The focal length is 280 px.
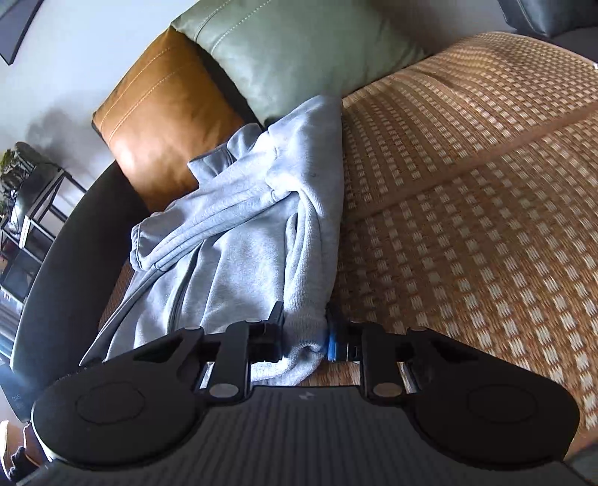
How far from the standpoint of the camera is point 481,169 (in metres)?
0.214

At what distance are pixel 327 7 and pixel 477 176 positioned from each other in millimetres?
440

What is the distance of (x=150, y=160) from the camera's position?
0.622 meters

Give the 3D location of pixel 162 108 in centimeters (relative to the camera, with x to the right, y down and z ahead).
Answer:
(-33.7, -31.2, 53.3)

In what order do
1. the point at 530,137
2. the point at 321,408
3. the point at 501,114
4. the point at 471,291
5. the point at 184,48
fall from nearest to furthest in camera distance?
1. the point at 321,408
2. the point at 471,291
3. the point at 530,137
4. the point at 501,114
5. the point at 184,48

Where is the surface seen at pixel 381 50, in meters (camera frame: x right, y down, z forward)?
(0.146, -0.374, 0.437)

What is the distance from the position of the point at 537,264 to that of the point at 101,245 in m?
0.948

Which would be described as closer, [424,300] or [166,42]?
[424,300]

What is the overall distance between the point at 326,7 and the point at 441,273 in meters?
0.515

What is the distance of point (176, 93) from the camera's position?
51.7 centimetres

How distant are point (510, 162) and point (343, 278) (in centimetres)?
19.2

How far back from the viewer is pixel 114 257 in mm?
702

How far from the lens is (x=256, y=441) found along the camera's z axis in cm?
4.2

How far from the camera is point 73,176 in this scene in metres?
0.918

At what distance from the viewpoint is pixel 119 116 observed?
560 millimetres

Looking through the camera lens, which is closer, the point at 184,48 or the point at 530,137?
the point at 530,137

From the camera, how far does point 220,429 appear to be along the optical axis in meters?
0.045

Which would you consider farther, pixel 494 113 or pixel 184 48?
pixel 184 48

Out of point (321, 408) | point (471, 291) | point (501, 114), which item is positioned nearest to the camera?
point (321, 408)

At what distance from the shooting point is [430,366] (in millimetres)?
63

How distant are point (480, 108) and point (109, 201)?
3.260 feet

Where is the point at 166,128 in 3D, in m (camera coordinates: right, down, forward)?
(-0.332, -0.269, 0.562)

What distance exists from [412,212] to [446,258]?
0.060m
